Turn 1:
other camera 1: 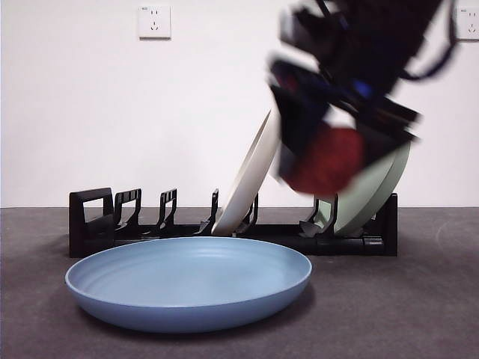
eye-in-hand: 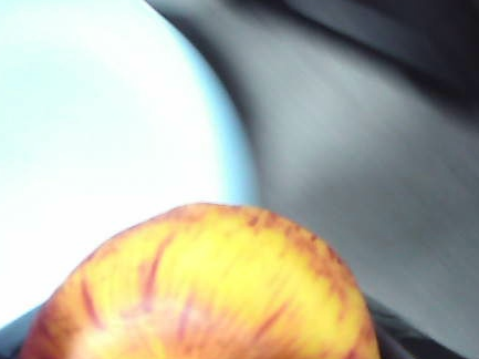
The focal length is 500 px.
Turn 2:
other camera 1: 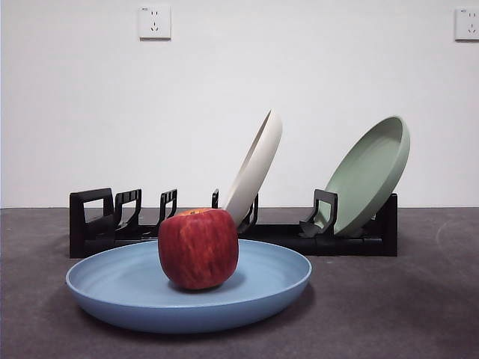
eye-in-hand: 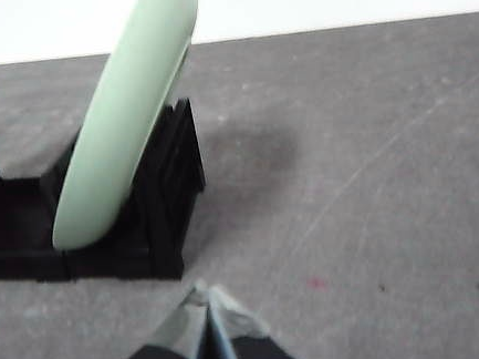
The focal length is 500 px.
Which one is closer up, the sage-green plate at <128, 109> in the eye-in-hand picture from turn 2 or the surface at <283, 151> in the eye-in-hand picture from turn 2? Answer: The sage-green plate at <128, 109> in the eye-in-hand picture from turn 2 is the nearer one.
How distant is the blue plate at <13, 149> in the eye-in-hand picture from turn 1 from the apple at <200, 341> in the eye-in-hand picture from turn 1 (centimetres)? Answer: That's roughly 18.5cm.
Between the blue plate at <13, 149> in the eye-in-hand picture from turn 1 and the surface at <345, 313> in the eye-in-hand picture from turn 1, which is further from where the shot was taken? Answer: The blue plate at <13, 149> in the eye-in-hand picture from turn 1 is the more distant one.
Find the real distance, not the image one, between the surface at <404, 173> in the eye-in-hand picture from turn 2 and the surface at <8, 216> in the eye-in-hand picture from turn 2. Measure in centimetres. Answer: It comes to 31.7cm.
